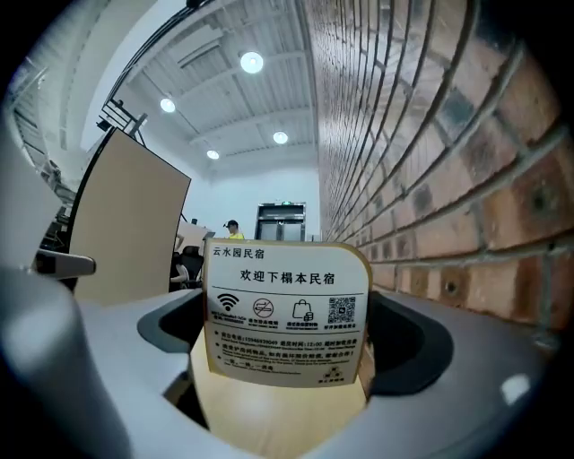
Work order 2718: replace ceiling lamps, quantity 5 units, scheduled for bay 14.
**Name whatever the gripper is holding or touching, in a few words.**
A white sign with Chinese text

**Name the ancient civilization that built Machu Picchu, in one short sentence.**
The Inca built Machu Picchu.

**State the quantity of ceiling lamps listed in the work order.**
The work order lists 5 units.

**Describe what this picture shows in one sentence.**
A fisheye view shows a gripper with a white Chinese-language sign between its dark fingertips, beside a brick wall in a bright room with ceiling lights and a person in yellow in the background.

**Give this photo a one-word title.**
Signage

**depth of the spot located at 288,308
Tell me briefly.**
Roughly 7.4 cm.

